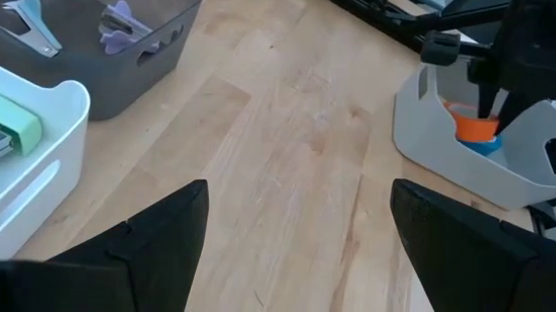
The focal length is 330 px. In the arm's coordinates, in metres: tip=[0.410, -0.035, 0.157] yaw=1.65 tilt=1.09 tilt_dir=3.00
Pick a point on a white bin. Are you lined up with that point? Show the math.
White bin: pixel (18, 189)
Going straight down, the gripper lands at: (193, 298)
Error right in the image ≈ -0.104 m
Error up in the image ≈ 0.021 m
Image right, in the arm's axes = (cos(yaw), sin(yaw)) = (cos(1.65), sin(1.65)) = (-0.079, 0.997)
Image up, in the arm's axes = (-sin(yaw), cos(yaw)) = (-0.997, -0.079)
Move = error right × image right + error up × image up = -0.104 × (-0.079, 0.997) + 0.021 × (-0.997, -0.079) = (-0.013, -0.105) m
New position = tip + move = (0.410, -0.035) + (-0.013, -0.105) = (0.397, -0.140) m
Distance to move = √((-0.013)² + (-0.105)²) = 0.106 m
Lined up (within 0.02 m)? 0.106 ≥ 0.02, so no
